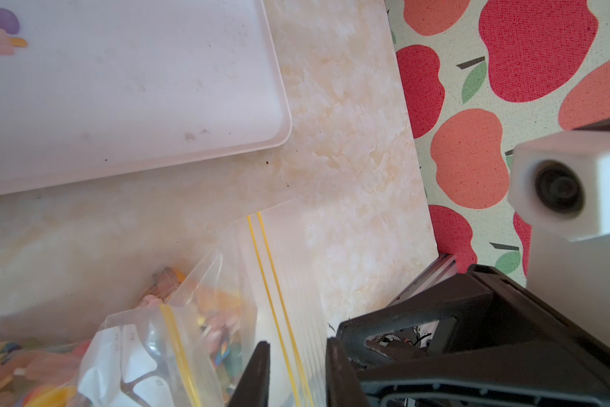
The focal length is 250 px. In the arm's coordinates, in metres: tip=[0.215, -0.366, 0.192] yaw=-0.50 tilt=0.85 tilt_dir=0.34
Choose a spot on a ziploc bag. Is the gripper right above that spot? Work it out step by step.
Ziploc bag: at (149, 388)
Going straight down, the gripper lands at: (178, 286)
Offset right in the picture: about -0.035 m
Offset up in the picture: about -0.033 m
Picture right, in the arm's axes = (cos(yaw), sin(yaw)) = (cos(-0.50), sin(-0.50)) = (0.878, -0.479)
Picture up, in the arm's axes = (-sin(yaw), cos(yaw)) = (0.479, 0.878)
Move = offset right * picture right + offset up * picture up = -0.035 * (0.878, -0.479) + (-0.033) * (0.479, 0.878) = (-0.047, -0.012) m
Goal = tip + move = (0.215, -0.366) + (-0.047, -0.012) = (0.168, -0.378) m
Length of the move = sqrt((-0.047)^2 + (-0.012)^2) = 0.049 m
Lined up (within 0.02 m)? 0.049 >= 0.02, so no
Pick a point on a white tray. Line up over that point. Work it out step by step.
White tray: at (144, 82)
Going straight down, the gripper lands at: (178, 286)
Offset right in the picture: about -0.039 m
Offset up in the picture: about 0.174 m
Picture right, in the arm's axes = (cos(yaw), sin(yaw)) = (cos(-0.50), sin(-0.50)) = (0.878, -0.479)
Picture up, in the arm's axes = (-sin(yaw), cos(yaw)) = (0.479, 0.878)
Move = offset right * picture right + offset up * picture up = -0.039 * (0.878, -0.479) + 0.174 * (0.479, 0.878) = (0.049, 0.171) m
Goal = tip + move = (0.215, -0.366) + (0.049, 0.171) = (0.264, -0.195) m
Length of the move = sqrt(0.049^2 + 0.171^2) = 0.178 m
Lined up before moving (within 0.02 m)? 0.178 >= 0.02, so no
